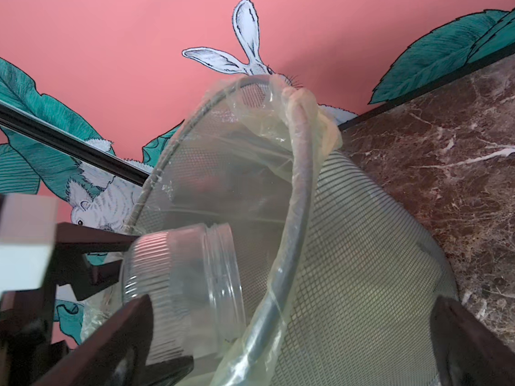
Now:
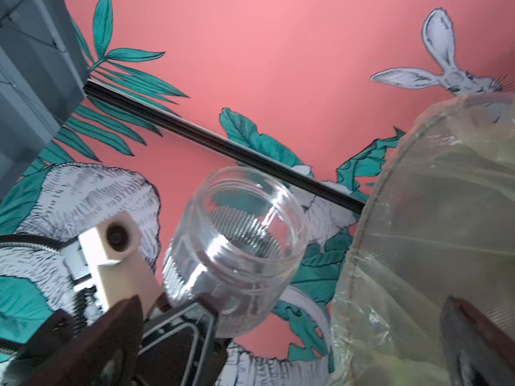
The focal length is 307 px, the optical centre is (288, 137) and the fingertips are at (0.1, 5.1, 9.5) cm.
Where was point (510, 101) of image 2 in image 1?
[267, 82]
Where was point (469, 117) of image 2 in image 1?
[242, 96]
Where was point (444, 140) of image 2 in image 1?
[226, 117]
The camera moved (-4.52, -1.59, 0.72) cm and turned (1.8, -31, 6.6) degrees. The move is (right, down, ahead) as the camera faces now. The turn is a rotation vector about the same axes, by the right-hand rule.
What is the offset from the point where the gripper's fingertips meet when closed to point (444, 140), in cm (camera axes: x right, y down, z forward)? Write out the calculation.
In image 1: (226, 117)
Lens distortion: small
Corrected for the turn = (226, 117) rotated by (-1.8, 31, -6.6) degrees = (395, 124)
Parallax in x = 395 - 444 = -49 px
Pixels from centre = 395 - 288 = 107 px
Depth = (focal length · move right - pixels from centre · move ahead) / parallax = (307 · (-4.52) - 107 · 0.72) / (-49) = (-1387.64 - 77.04) / (-49) = -1464.68 / (-49) = 29.9 cm
Right of the camera ≈ 15.3 cm
Down from the camera ≈ 0.3 cm
Offset = (right, down, depth) - fingertips = (15.3, 0.3, 29.9) - (0.1, 5.1, 9.5) = (15.2, -4.8, 20.4) cm
Between the fingers? no
